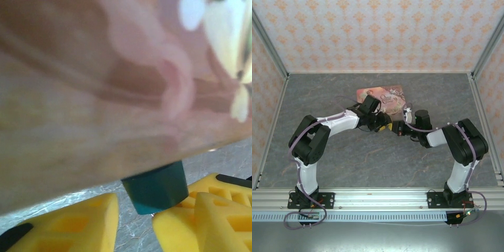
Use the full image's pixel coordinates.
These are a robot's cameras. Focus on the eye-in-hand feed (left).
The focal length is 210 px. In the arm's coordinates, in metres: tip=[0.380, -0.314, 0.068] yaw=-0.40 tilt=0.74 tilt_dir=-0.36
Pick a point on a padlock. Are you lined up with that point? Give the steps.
Padlock: pixel (155, 188)
Where the gripper would land, going straight down: (101, 157)
Gap right in the image: about -0.006 m, after correcting for the viewing angle (in raw pixels, the point is right of the landing spot)
Gap up in the image: about 0.016 m, after correcting for the viewing angle (in raw pixels, the point is below the landing spot)
Image right, in the arm's axes = (cos(yaw), sin(yaw)) = (cos(-0.40), sin(-0.40)) = (0.921, -0.389)
Image up, in the arm's axes = (-sin(yaw), cos(yaw)) = (0.389, 0.921)
Move = gap right * image right + gap up * image up = -0.006 * (0.921, -0.389) + 0.016 * (0.389, 0.921) = (0.001, 0.017) m
Goal = tip + move = (0.380, -0.314) + (0.001, 0.017) = (0.381, -0.297) m
Distance to move = sqrt(0.001^2 + 0.017^2) = 0.017 m
Lined up (within 0.02 m)? 0.017 < 0.02, so yes
